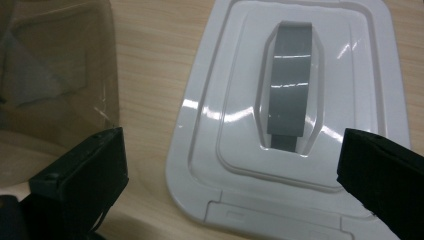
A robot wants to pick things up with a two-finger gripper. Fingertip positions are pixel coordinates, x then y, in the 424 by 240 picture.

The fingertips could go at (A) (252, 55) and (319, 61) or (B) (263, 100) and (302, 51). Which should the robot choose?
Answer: A

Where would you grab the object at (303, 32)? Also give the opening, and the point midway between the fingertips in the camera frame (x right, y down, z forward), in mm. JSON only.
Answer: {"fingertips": [[252, 82], [313, 90]], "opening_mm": 48, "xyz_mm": [58, -27, 177]}

